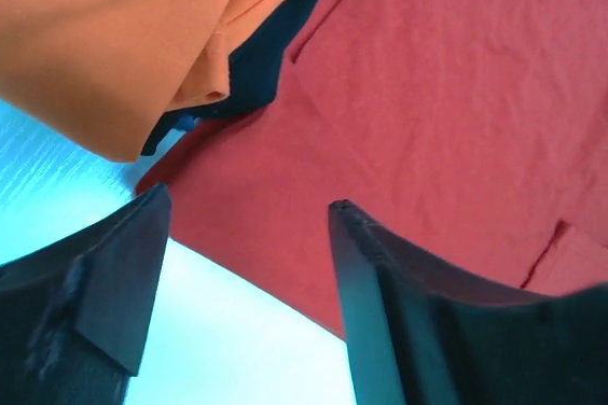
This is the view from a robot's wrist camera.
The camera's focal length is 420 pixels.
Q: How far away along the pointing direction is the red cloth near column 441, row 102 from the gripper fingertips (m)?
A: 0.123m.
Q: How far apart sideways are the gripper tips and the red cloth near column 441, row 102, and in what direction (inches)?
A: Right 4.8in.
